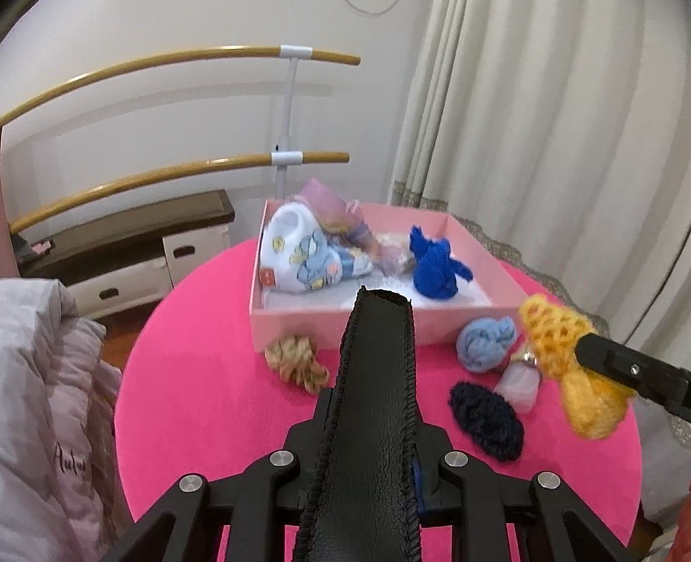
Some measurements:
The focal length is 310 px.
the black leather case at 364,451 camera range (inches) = 3.0
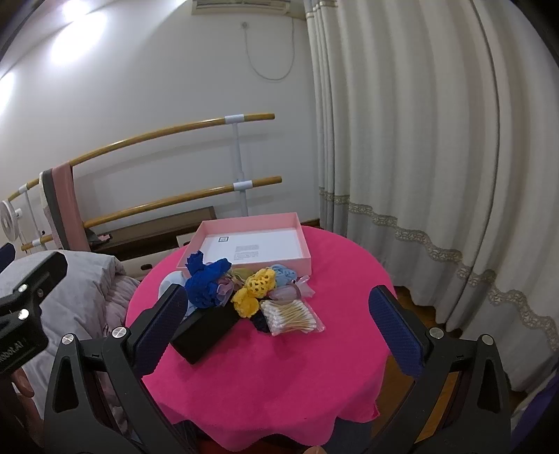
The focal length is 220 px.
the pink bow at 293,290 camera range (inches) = 15.5
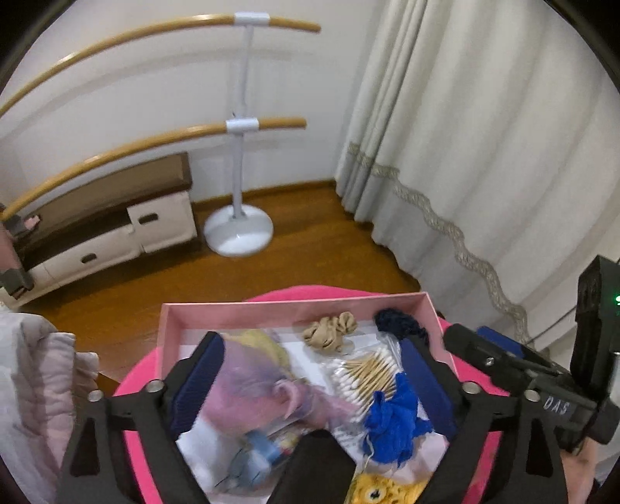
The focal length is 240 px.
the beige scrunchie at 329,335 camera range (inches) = 11.5
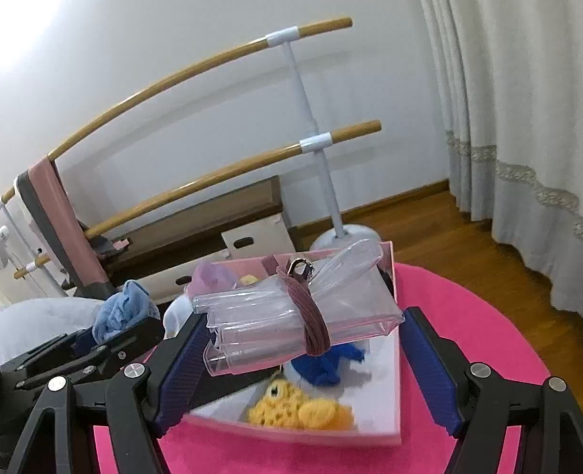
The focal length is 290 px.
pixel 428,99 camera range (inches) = 55.8
